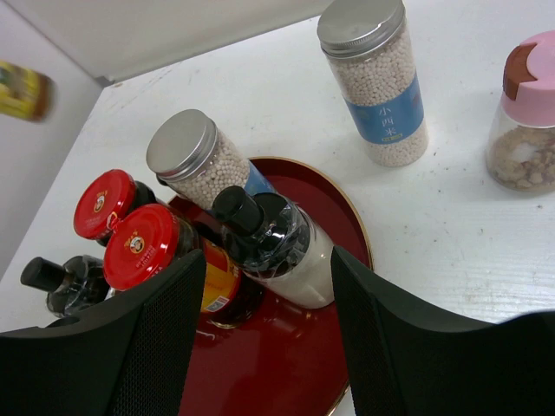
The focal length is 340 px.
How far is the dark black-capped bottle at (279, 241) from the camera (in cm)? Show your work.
Real span ≈ 5.6 cm
Edges: (254, 279), (300, 210)
Span in pixels = √((300 - 254)² + (279 - 210)²) = 83 px
Distance = focal length × real span / span in pixels = 340 × 5.6 / 83 = 22.9 cm
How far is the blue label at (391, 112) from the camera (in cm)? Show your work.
Real span ≈ 5.5 cm
Edges: (356, 126), (421, 102)
Span in pixels = √((421 - 356)² + (126 - 102)²) = 69 px
Distance = focal length × real span / span in pixels = 340 × 5.5 / 69 = 27.1 cm
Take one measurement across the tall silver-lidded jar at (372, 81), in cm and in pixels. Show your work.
Real span ≈ 5.6 cm
Edges: (340, 88), (415, 74)
Span in pixels = √((415 - 340)² + (88 - 74)²) = 76 px
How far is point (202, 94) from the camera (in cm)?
55.4
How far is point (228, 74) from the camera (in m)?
0.546
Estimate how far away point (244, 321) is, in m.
0.326
